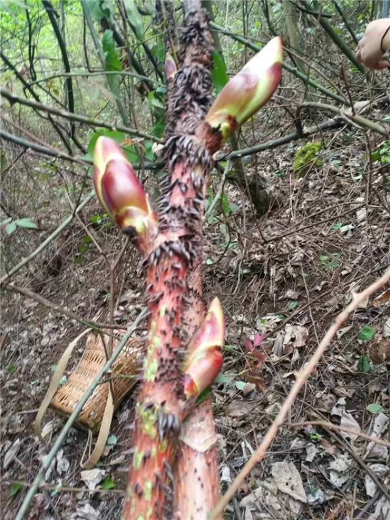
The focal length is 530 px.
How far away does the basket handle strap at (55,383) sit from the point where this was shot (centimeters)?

139.5

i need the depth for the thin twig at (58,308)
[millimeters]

1440

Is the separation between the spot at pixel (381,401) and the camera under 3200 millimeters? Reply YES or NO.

YES

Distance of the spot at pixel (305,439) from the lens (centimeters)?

193.7

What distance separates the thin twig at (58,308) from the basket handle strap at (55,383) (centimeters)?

19.9

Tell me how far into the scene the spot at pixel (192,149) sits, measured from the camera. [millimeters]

1152

